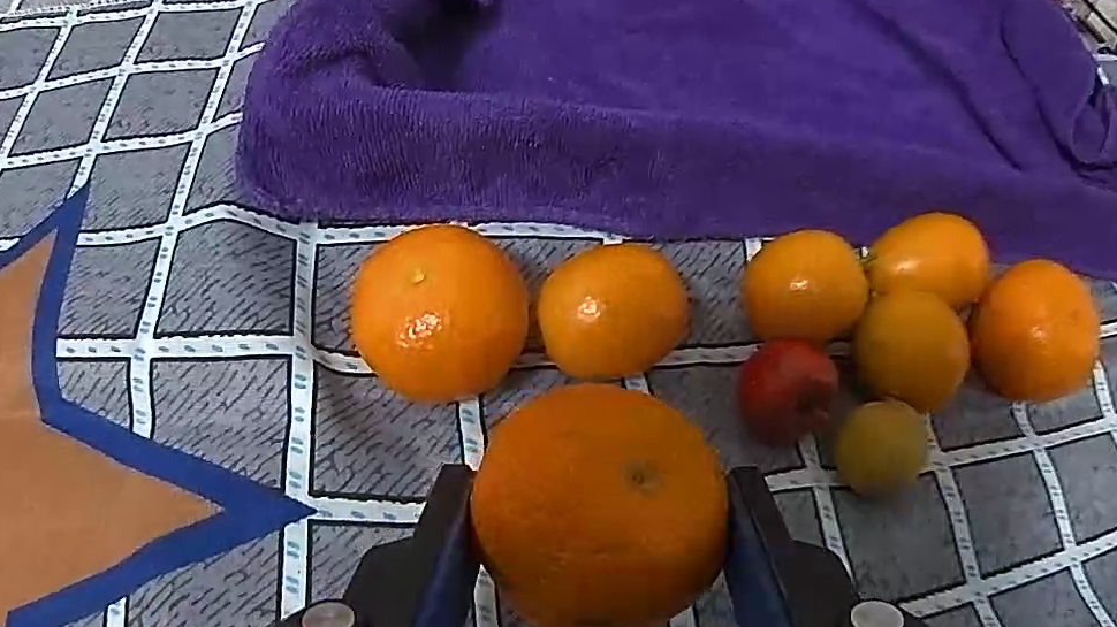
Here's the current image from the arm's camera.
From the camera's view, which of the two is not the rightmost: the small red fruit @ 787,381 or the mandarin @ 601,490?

the mandarin

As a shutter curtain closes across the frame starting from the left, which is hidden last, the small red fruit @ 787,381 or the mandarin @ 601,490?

the small red fruit

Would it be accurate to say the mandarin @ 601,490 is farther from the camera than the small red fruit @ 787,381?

no

